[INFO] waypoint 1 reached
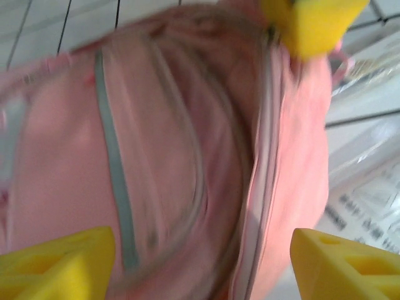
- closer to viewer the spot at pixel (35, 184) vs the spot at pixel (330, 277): spot at pixel (330, 277)
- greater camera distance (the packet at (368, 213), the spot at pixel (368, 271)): packet at (368, 213)
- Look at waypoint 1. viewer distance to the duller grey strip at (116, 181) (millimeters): 175
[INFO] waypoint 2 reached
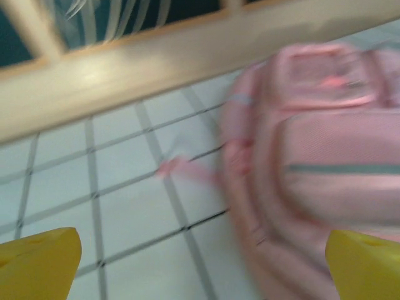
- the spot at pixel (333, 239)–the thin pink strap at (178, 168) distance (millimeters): 274
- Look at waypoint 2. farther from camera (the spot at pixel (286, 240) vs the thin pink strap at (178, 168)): thin pink strap at (178, 168)
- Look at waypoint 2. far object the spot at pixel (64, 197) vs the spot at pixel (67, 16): spot at pixel (67, 16)
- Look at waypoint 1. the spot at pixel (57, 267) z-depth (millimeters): 64
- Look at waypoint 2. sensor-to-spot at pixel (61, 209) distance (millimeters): 330
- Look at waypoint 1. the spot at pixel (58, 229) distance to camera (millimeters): 175
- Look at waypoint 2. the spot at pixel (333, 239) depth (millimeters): 91
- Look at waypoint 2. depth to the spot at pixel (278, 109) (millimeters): 301
